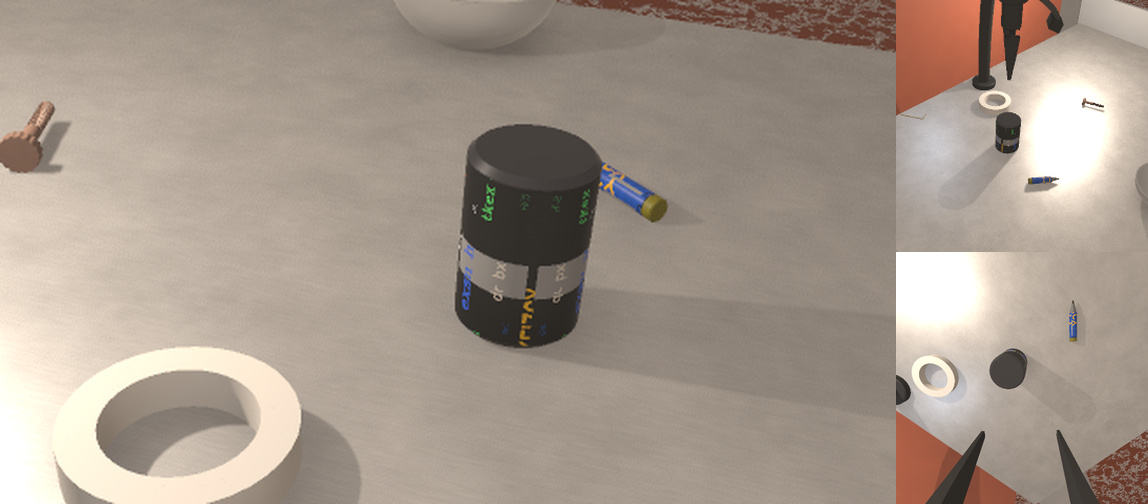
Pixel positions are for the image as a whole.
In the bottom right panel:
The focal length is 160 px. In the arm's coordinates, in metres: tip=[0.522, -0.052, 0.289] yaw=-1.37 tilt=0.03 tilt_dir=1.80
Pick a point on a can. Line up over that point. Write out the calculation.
Can: pixel (1009, 369)
Where the gripper would land: (1029, 366)
Offset right in the image ≈ -0.037 m
Offset up in the image ≈ 0.020 m
Image right, in the arm's axes = (cos(yaw), sin(yaw)) = (cos(-1.37), sin(-1.37)) = (0.199, -0.980)
Image up, in the arm's axes = (-sin(yaw), cos(yaw)) = (0.980, 0.199)
Move = offset right × image right + offset up × image up = -0.037 × (0.199, -0.980) + 0.020 × (0.980, 0.199) = (0.012, 0.040) m
Goal = tip + move = (0.522, -0.052) + (0.012, 0.040) = (0.534, -0.012) m
Length of the move = √(0.012² + 0.040²) = 0.042 m
Lined up before moving (within 0.02 m)? 0.042 ≥ 0.02, so no
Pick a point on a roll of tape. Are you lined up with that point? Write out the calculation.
Roll of tape: pixel (923, 380)
Where the gripper would land: (1029, 366)
Offset right in the image ≈ -0.291 m
Offset up in the image ≈ -0.033 m
Image right, in the arm's axes = (cos(yaw), sin(yaw)) = (cos(-1.37), sin(-1.37)) = (0.199, -0.980)
Image up, in the arm's axes = (-sin(yaw), cos(yaw)) = (0.980, 0.199)
Move = offset right × image right + offset up × image up = -0.291 × (0.199, -0.980) + (-0.033) × (0.980, 0.199) = (-0.090, 0.279) m
Goal = tip + move = (0.522, -0.052) + (-0.090, 0.279) = (0.432, 0.227) m
Length of the move = √((-0.090)² + 0.279²) = 0.293 m
Lined up (within 0.02 m)? 0.293 ≥ 0.02, so no
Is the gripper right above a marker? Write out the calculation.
Marker: pixel (1072, 323)
Where the gripper would land: (1029, 366)
Offset right in the image ≈ 0.105 m
Offset up in the image ≈ 0.104 m
Image right, in the arm's axes = (cos(yaw), sin(yaw)) = (cos(-1.37), sin(-1.37)) = (0.199, -0.980)
Image up, in the arm's axes = (-sin(yaw), cos(yaw)) = (0.980, 0.199)
Move = offset right × image right + offset up × image up = 0.105 × (0.199, -0.980) + 0.104 × (0.980, 0.199) = (0.123, -0.082) m
Goal = tip + move = (0.522, -0.052) + (0.123, -0.082) = (0.645, -0.134) m
Length of the move = √(0.123² + (-0.082)²) = 0.148 m
Lined up (within 0.02 m)? 0.148 ≥ 0.02, so no
